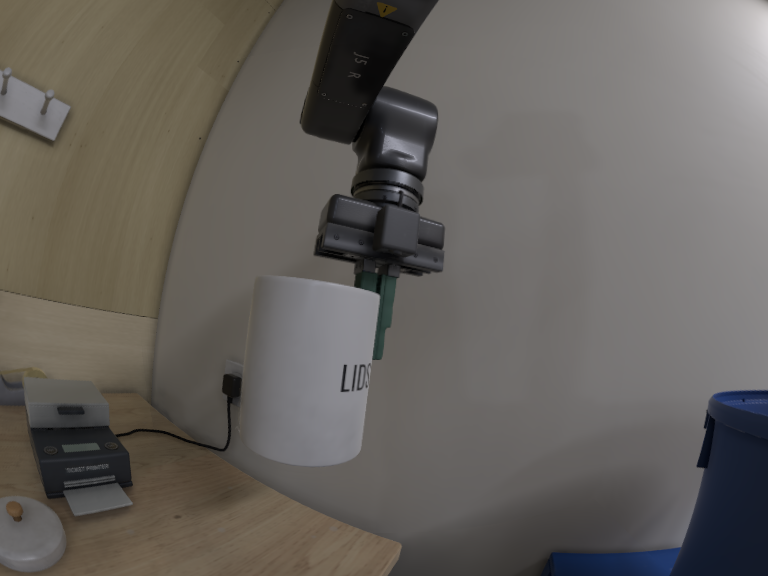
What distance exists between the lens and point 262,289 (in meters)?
0.216

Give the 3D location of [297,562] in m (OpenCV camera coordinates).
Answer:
(-0.100, 0.319, 0.253)

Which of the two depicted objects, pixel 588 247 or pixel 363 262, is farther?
pixel 588 247

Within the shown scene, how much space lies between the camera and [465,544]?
337 millimetres

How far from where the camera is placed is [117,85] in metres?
0.450

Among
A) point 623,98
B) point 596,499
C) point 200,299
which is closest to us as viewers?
point 596,499

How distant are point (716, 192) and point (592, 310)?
0.321 metres

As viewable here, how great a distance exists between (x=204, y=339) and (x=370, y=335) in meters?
0.528

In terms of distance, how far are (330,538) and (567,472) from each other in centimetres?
32.6

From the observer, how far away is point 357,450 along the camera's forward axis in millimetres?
227

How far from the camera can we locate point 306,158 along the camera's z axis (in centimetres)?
57.0

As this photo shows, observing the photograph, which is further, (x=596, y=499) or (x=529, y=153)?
(x=529, y=153)

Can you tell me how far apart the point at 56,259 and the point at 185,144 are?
0.474 meters

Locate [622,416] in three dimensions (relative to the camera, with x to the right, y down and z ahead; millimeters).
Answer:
(311, 168, 299)

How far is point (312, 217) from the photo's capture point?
1.751 feet

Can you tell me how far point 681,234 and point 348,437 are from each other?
49.9cm

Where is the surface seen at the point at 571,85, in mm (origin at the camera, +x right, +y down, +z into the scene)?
(326, -352, 393)

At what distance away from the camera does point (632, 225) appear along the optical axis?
0.333 meters

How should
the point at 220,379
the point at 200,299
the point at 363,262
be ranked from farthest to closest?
the point at 200,299 > the point at 220,379 > the point at 363,262

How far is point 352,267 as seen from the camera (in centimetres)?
48.4

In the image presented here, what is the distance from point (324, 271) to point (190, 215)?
1.616 ft

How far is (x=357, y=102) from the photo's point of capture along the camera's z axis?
21.8 centimetres

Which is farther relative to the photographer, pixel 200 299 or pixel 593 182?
pixel 200 299
